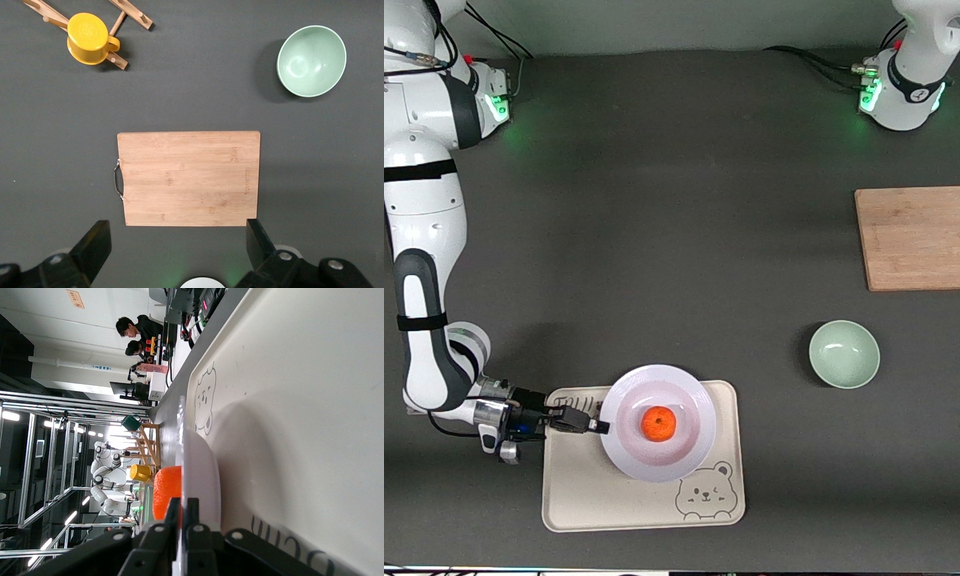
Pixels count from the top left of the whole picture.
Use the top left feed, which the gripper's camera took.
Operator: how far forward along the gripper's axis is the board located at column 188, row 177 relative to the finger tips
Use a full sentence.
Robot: The forward distance from the fingertips along the approach axis to the board located at column 188, row 177 is 393 millimetres.
